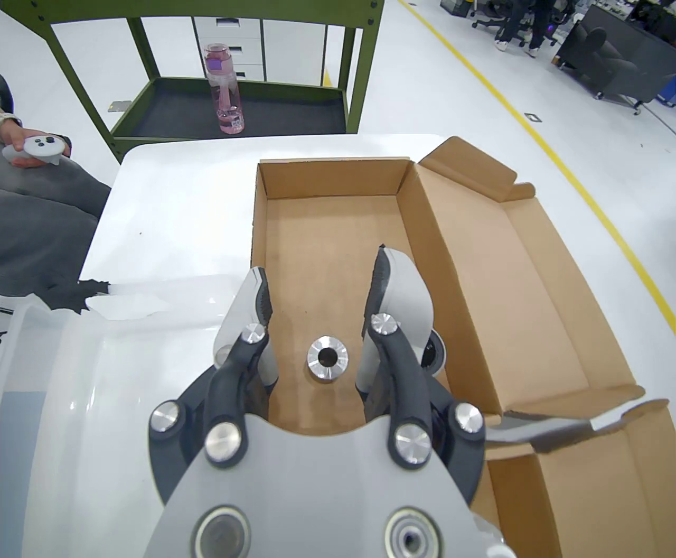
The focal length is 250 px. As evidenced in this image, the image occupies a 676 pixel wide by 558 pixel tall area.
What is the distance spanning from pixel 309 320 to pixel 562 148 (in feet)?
7.572

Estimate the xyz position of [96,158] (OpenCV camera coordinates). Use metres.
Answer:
(-1.227, -0.585, 1.263)

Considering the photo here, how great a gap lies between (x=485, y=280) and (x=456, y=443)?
259 mm

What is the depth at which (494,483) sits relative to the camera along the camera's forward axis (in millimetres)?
226

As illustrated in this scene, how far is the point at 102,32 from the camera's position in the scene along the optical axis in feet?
6.860

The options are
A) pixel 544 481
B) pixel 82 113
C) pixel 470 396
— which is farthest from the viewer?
pixel 82 113

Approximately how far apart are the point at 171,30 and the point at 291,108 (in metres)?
2.512

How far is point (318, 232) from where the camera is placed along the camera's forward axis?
1.181 feet

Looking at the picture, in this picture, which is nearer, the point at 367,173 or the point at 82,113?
the point at 367,173

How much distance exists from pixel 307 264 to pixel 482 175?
0.305 meters

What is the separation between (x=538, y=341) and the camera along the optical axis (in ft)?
0.897

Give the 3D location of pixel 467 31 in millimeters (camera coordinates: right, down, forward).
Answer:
(1634, -2783, 2710)

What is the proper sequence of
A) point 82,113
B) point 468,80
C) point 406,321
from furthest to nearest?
1. point 468,80
2. point 82,113
3. point 406,321

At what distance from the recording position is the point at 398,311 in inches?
3.94

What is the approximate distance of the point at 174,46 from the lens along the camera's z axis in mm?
1969

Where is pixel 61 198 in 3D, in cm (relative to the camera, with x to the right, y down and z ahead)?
(-57.6, -15.1, 50.9)

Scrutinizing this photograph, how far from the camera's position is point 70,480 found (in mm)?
212

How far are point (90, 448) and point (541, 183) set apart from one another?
2.015 metres

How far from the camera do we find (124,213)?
36.7 cm

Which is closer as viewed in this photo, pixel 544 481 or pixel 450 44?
pixel 544 481

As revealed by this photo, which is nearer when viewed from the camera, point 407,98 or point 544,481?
point 544,481

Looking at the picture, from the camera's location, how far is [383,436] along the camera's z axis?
0.197 ft

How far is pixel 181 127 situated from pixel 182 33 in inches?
92.56
